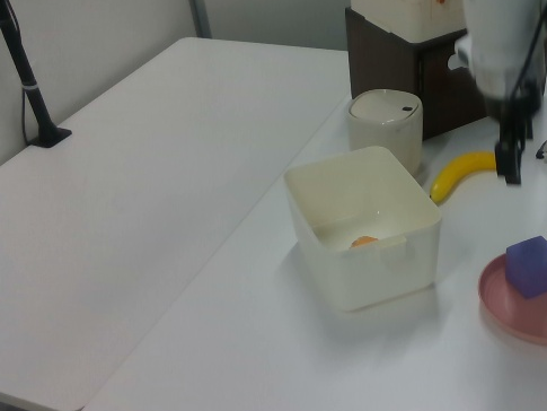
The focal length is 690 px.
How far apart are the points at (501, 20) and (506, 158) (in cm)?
20.5
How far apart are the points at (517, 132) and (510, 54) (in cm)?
13.5
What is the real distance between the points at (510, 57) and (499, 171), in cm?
17.6
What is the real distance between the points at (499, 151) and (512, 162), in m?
0.023
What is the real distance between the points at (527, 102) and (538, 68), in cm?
5.1
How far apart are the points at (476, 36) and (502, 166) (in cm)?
20.0
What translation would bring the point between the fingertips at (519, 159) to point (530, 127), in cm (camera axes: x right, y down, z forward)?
1.7, -4.8, 0.0
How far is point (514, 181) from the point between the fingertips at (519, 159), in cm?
5.9
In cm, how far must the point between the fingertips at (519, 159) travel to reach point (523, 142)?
8.0
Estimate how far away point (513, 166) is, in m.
0.919
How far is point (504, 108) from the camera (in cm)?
88.8
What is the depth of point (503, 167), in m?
0.941
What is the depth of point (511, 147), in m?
0.898
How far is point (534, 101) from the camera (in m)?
0.885
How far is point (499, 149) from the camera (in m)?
0.907
